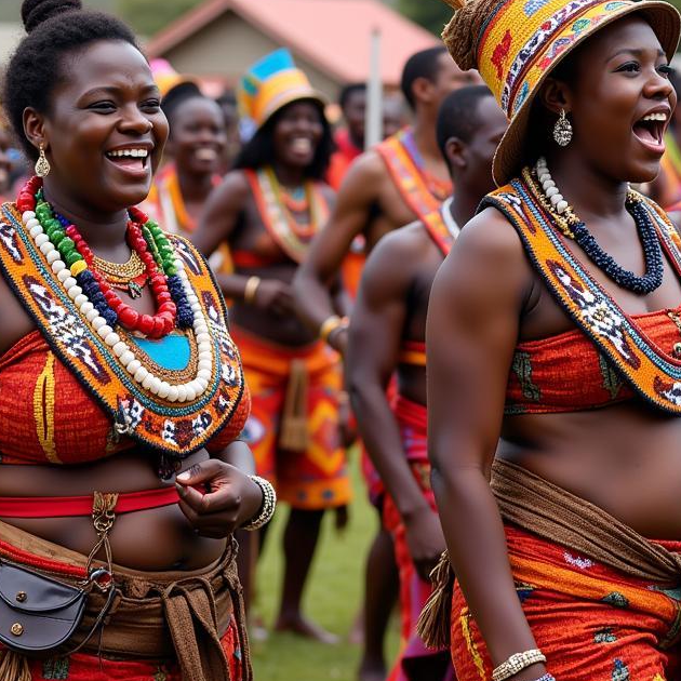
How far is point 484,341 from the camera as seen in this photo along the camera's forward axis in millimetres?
2986

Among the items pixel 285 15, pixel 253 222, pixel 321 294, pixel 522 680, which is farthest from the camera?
pixel 285 15

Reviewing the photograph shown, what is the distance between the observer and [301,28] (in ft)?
133

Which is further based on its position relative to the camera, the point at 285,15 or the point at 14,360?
the point at 285,15

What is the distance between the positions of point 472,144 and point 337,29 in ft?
121

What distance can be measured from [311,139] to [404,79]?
1106 millimetres

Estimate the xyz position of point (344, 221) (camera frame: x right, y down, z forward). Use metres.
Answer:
(0.02, -0.50, 6.32)

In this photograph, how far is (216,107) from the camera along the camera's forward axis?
7991 millimetres

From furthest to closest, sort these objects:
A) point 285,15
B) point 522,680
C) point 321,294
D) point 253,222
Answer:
point 285,15
point 253,222
point 321,294
point 522,680

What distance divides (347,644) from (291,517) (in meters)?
0.74

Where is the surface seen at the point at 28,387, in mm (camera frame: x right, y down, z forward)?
(-615, 93, 2947)

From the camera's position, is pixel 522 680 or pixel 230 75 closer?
pixel 522 680

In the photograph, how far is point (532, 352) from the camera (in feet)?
10.0

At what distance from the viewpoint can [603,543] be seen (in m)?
3.01

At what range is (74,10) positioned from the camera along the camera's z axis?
3.30 meters

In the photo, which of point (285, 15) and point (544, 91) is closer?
point (544, 91)

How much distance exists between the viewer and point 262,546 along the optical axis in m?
7.93

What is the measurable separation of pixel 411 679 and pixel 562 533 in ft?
6.27

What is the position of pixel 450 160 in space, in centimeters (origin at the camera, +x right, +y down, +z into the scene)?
(37, -60, 503)

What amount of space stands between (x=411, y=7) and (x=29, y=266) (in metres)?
59.6

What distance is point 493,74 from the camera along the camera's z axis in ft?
10.7

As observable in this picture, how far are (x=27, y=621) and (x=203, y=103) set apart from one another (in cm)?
532

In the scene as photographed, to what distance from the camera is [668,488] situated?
311cm
